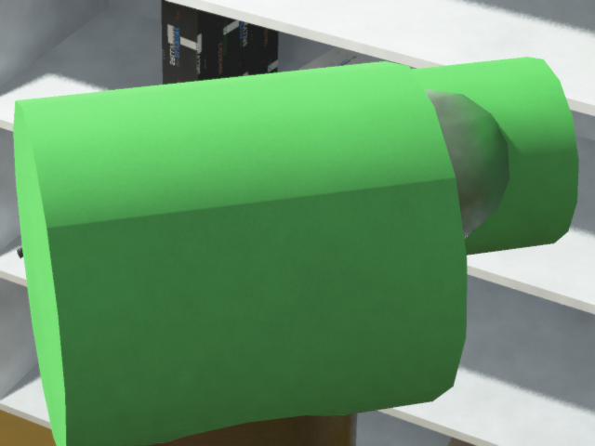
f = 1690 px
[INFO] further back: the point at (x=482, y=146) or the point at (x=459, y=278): the point at (x=482, y=146)
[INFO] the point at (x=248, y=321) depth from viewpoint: 37.0 cm
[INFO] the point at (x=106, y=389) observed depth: 36.7 cm
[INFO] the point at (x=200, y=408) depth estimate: 38.1 cm
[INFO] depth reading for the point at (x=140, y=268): 36.2 cm
